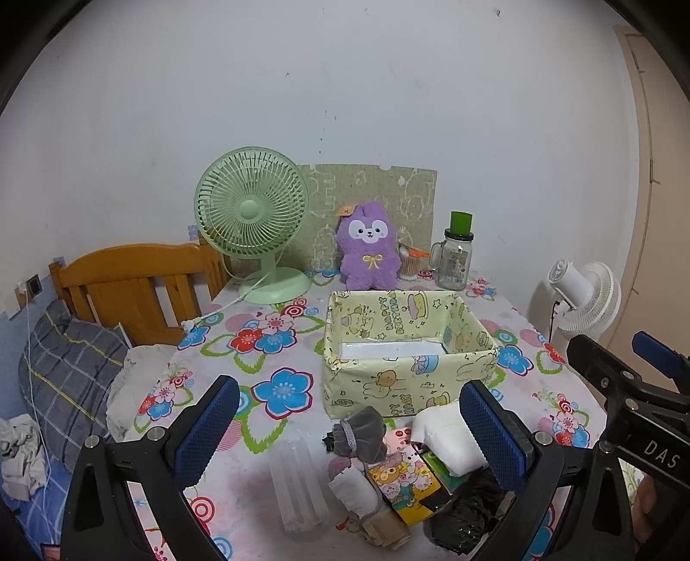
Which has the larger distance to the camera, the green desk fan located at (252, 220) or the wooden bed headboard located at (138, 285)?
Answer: The wooden bed headboard.
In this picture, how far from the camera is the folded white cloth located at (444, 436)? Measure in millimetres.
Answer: About 222 millimetres.
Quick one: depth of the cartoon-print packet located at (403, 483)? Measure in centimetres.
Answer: About 19.9 centimetres.
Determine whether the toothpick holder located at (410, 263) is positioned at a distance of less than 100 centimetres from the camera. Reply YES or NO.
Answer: YES.
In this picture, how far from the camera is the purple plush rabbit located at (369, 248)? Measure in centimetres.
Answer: About 58.4 centimetres.
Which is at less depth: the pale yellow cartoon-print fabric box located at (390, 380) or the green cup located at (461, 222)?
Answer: The pale yellow cartoon-print fabric box.
